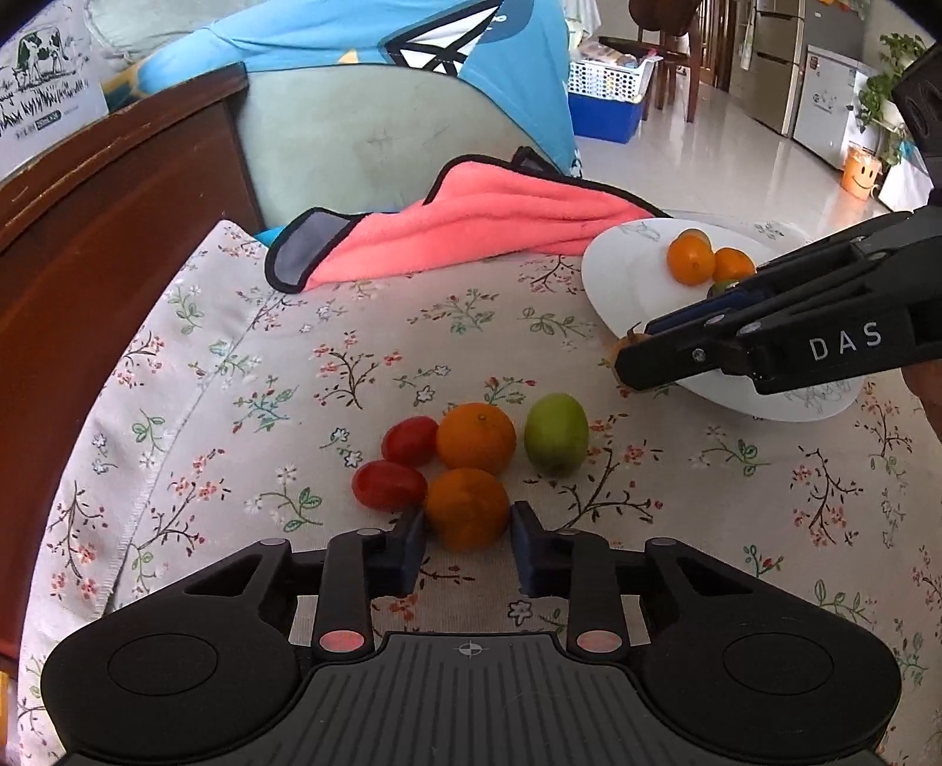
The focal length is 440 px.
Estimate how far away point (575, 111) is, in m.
1.412
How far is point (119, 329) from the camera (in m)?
0.211
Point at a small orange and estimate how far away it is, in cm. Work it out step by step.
Position in the image: (468, 510)
Edges: (466, 468), (466, 551)
Span in the image = 551 − 468 = 83 px
True span ≈ 2.8 cm
Distance = focal length × true span ÷ span in the image = 440 × 2.8 ÷ 83 = 14.8 cm
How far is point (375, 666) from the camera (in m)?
0.054
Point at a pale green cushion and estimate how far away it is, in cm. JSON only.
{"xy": [365, 136], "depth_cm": 33.7}
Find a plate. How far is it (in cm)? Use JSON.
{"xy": [613, 283], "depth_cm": 25.3}
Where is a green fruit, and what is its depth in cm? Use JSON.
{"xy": [557, 433], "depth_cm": 16.8}
